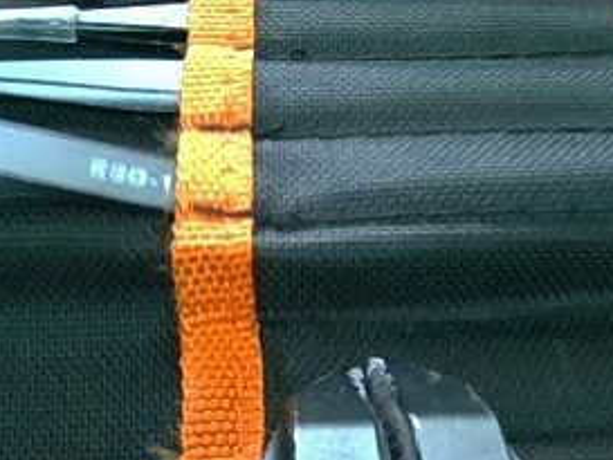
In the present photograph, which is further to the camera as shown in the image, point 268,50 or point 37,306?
point 268,50

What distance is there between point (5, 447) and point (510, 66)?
93 millimetres

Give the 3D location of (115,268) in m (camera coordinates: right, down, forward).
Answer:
(-0.025, 0.005, 0.114)

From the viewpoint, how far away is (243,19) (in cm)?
14.3

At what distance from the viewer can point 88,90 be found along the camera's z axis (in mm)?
133

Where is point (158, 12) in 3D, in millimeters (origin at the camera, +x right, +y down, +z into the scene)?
(-24, -35, 145)

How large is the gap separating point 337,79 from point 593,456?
0.215 feet

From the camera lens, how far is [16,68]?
0.137m

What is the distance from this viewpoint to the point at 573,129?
12.9cm

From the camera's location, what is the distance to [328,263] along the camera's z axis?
0.369ft

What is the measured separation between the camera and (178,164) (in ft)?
0.392

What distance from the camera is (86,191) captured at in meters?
0.115

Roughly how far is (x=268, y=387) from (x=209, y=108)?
0.140ft

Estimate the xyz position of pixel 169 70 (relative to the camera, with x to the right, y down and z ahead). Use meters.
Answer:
(-0.021, -0.024, 0.137)

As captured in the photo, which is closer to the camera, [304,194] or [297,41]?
[304,194]

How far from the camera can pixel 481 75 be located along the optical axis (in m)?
0.138

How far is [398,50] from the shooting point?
14.3 cm

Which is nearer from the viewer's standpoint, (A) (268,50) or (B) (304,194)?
(B) (304,194)

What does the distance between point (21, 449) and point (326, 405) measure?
4.5cm

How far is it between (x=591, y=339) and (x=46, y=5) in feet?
0.335
